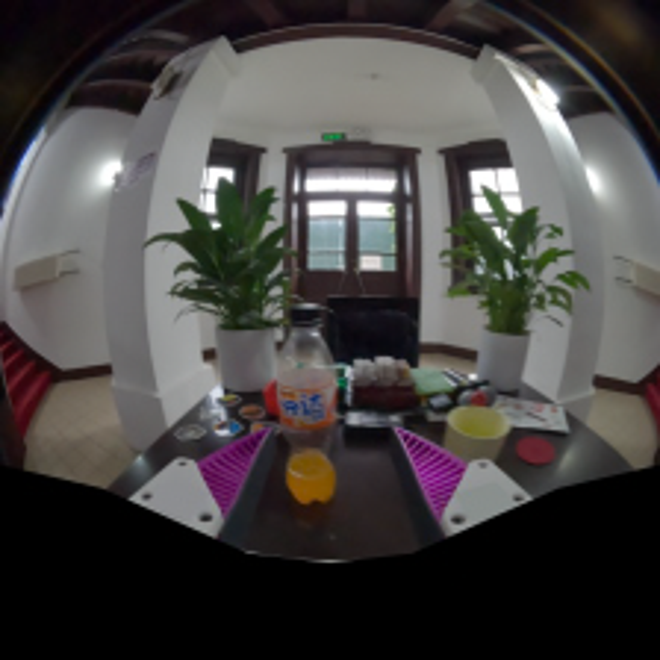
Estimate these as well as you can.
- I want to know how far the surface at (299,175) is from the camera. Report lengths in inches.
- Approx. 148.2 inches.
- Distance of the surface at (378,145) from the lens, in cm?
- Approx. 332.2 centimetres.
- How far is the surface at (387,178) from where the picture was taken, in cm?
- Approx. 377.4 centimetres.
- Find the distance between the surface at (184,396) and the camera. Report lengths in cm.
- Approx. 139.3 centimetres.
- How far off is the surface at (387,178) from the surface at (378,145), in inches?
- Approx. 24.6 inches.
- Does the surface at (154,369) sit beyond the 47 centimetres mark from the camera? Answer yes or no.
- Yes.
